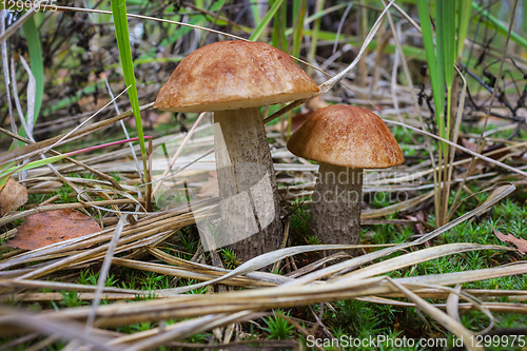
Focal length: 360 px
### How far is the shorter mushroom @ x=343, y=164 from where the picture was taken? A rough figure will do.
198 mm

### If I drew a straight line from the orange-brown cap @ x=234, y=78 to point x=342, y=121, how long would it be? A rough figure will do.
73 mm

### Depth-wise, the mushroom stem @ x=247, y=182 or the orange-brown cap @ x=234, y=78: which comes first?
the orange-brown cap

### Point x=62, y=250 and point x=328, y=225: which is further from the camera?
point x=328, y=225

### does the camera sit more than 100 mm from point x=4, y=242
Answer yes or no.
yes

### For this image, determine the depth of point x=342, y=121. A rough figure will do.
210 mm

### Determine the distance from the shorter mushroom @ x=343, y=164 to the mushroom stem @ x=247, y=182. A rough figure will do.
58 mm

